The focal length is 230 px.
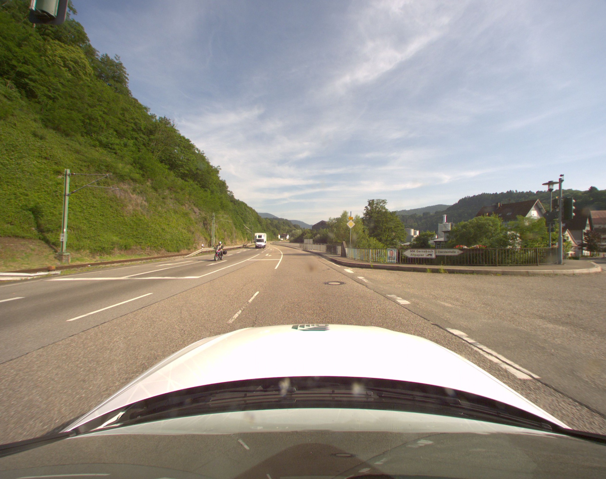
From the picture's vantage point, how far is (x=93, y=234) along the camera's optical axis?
24219 mm

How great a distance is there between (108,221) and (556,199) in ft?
134

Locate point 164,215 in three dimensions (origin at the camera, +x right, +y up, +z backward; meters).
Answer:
(-24.12, 3.84, -38.27)

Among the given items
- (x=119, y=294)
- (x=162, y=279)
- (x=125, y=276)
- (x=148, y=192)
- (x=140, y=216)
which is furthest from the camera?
(x=148, y=192)

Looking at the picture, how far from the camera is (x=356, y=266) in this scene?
553 inches

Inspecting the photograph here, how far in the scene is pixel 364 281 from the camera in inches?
346

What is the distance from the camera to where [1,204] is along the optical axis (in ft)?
62.5

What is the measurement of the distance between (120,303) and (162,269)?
896 centimetres

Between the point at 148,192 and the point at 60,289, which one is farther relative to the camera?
the point at 148,192

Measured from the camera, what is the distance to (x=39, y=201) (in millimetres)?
21401

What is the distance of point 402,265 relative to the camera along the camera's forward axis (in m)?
12.8

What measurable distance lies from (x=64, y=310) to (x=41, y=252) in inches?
788

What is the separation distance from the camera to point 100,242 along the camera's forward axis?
2332 centimetres

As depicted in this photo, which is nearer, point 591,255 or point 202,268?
point 202,268

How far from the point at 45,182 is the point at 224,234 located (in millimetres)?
40243

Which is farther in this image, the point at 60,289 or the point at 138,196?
the point at 138,196

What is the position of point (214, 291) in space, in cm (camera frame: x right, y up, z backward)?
(-302, -170, -738)

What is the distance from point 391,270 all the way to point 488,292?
18.3 feet

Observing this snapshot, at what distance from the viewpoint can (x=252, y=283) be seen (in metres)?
8.67

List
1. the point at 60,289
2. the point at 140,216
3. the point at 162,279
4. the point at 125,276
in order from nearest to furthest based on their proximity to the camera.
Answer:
the point at 60,289 < the point at 162,279 < the point at 125,276 < the point at 140,216

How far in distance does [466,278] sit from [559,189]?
8.89 metres

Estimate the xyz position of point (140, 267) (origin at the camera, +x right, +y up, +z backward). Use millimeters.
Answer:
(-11757, -2012, -15966)

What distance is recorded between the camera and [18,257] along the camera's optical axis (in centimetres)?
1655
